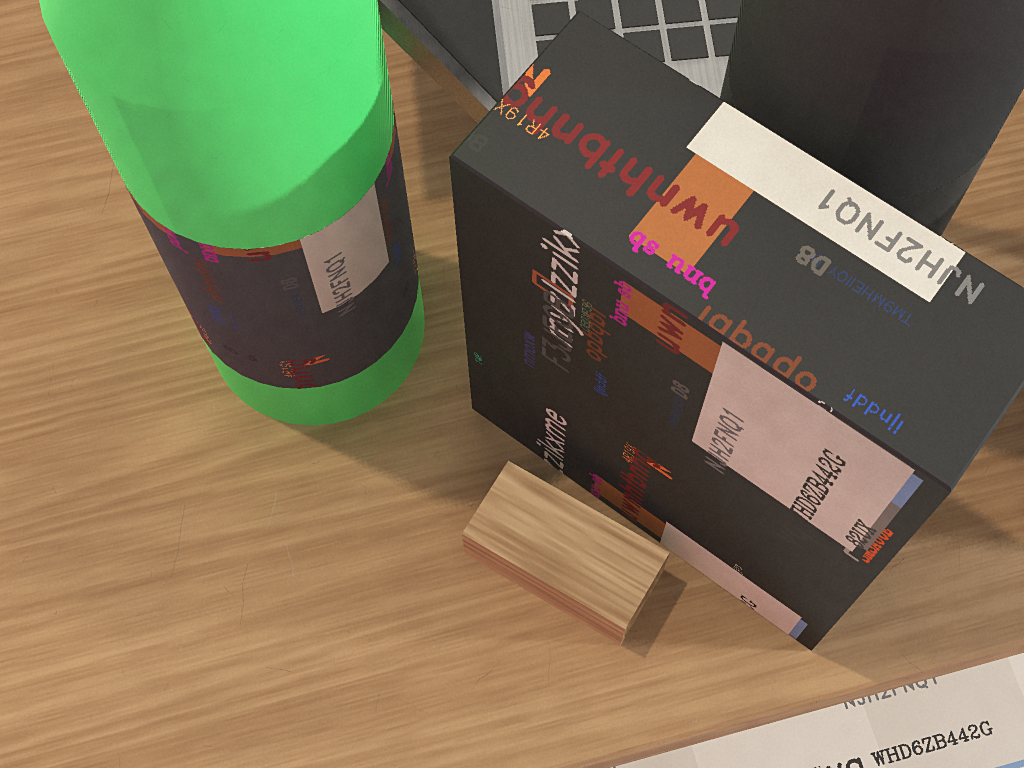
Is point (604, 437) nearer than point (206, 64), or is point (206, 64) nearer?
point (206, 64)

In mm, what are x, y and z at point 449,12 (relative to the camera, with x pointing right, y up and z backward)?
(-25, 148, -593)

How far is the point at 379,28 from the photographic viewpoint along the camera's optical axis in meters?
0.420

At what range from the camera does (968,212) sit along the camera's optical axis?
62.8 centimetres

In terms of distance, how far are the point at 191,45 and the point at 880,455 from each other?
20.3 centimetres

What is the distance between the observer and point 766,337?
0.392 metres

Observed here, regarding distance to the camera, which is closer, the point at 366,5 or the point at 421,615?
the point at 366,5

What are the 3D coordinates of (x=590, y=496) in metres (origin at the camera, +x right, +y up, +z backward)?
(0.031, -0.044, -0.583)

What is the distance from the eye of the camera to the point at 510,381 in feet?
1.761

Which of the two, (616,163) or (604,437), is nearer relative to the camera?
(616,163)

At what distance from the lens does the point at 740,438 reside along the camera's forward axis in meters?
0.438

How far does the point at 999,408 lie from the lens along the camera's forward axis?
1.259ft

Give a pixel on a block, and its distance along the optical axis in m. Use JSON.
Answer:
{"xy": [564, 552], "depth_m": 0.546}

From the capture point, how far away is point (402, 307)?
1.806ft

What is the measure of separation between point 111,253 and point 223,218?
0.208 meters

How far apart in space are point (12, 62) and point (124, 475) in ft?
0.668

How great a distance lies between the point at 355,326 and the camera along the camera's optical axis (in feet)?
1.720

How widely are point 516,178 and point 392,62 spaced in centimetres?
26.8
